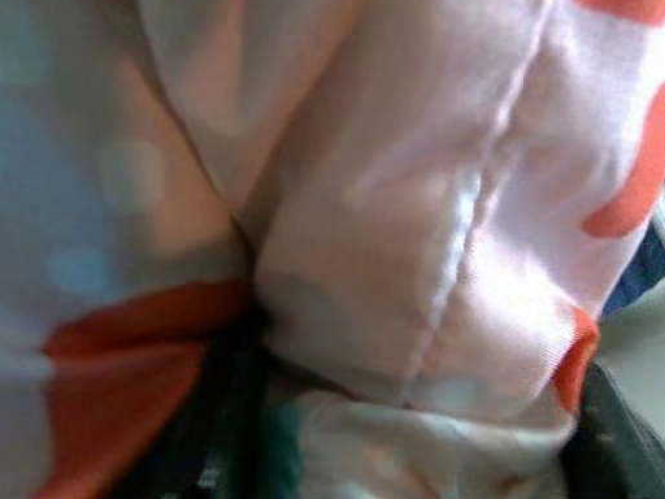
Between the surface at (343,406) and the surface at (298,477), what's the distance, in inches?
0.5 in
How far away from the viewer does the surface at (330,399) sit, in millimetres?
77 mm
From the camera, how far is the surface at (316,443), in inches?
3.0 in
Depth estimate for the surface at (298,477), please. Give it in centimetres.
7.5 cm
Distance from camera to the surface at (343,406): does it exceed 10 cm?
no
